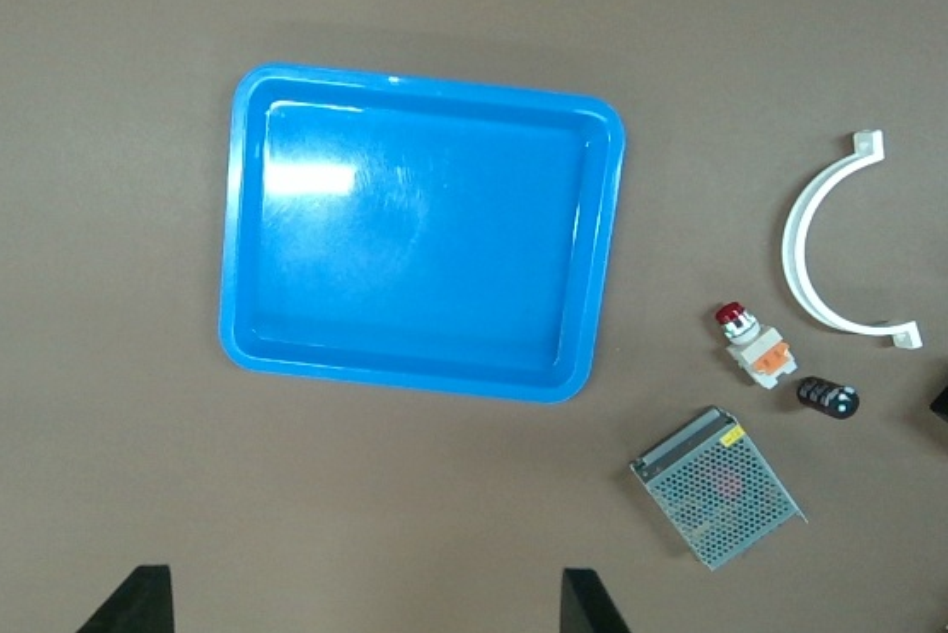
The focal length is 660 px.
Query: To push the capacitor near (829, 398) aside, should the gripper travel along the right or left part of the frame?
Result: right
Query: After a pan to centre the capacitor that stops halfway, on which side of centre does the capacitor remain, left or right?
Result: right
